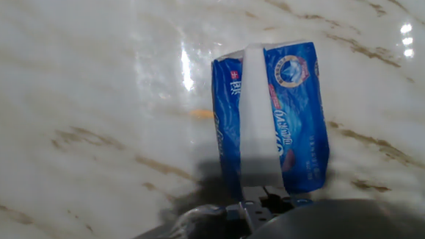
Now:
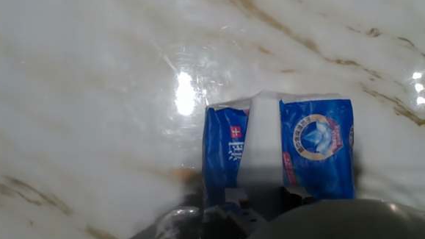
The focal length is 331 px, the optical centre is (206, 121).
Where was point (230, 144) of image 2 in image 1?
[231, 84]
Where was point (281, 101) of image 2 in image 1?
[264, 49]
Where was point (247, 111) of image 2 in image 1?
[241, 59]
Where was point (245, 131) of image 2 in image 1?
[241, 73]
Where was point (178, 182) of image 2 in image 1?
[196, 119]
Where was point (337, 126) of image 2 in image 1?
[304, 62]
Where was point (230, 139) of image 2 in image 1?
[231, 80]
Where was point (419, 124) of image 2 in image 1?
[370, 57]
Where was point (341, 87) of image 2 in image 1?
[310, 36]
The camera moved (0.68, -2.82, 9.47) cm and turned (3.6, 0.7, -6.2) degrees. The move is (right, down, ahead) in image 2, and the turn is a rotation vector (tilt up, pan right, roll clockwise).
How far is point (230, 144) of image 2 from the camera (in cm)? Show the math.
Match in image 1: (231, 84)
Lens distortion: small
With the camera's turn undone = (231, 84) rotated by (-3.6, -0.7, 6.2) degrees = (230, 108)
Parallax in y = 108 − 144 = -36 px
Pixels from centre = 108 − 121 = -13 px
Depth = (focal length × move down − pixels from centre × move ahead) / parallax = (331 × (-2.82) − (-13) × 9.47) / (-36) = (-933.42 − (-123.11)) / (-36) = -810.31 / (-36) = 22.5 cm
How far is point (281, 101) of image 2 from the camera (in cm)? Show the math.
Match in image 1: (264, 49)
Lens distortion: small
With the camera's turn undone = (264, 49) rotated by (-3.6, -0.7, 6.2) degrees = (265, 77)
Parallax in y = 77 − 101 = -24 px
Pixels from centre = 77 − 121 = -44 px
Depth = (focal length × move down − pixels from centre × move ahead) / parallax = (331 × (-2.82) − (-44) × 9.47) / (-24) = (-933.42 − (-416.68)) / (-24) = -516.74 / (-24) = 21.5 cm
